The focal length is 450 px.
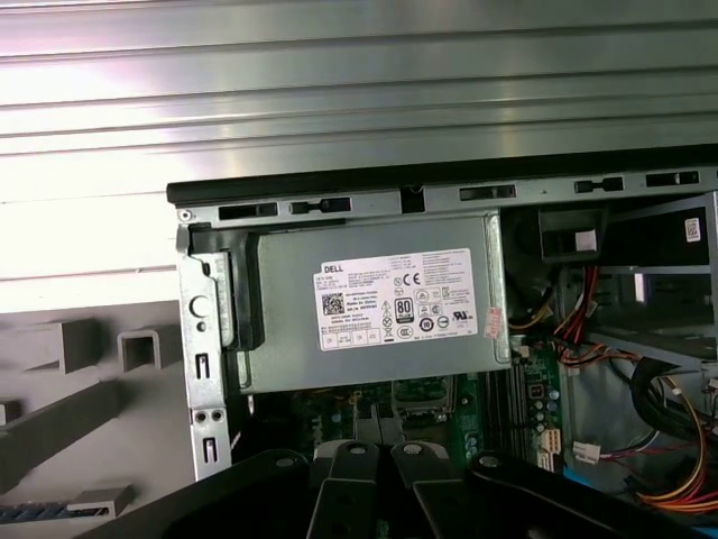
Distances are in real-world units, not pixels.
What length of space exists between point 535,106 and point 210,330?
32.6 cm

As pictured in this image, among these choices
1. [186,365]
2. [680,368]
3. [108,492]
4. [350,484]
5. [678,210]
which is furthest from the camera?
[108,492]

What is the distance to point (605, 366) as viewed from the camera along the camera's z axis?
0.384m

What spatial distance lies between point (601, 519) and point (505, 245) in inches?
12.19

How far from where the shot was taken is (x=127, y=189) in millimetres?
366

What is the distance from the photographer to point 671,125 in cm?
37.7

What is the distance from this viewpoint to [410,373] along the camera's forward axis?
0.218m

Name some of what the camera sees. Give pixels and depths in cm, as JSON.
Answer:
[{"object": "power supply label", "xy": [393, 297], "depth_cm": 21.7}]

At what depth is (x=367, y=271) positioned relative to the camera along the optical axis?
0.216 metres

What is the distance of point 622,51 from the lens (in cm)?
37.5

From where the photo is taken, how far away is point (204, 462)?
198 mm

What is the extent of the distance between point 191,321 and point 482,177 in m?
0.149

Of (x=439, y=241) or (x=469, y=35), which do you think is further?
(x=469, y=35)

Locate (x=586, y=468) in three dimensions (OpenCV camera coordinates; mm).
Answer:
(194, 161, 372)

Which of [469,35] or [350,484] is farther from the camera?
[469,35]

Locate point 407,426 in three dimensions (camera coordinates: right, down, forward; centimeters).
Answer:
(4.1, 11.9, 35.8)

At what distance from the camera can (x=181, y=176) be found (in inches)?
14.46

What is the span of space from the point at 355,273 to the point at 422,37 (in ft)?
0.847
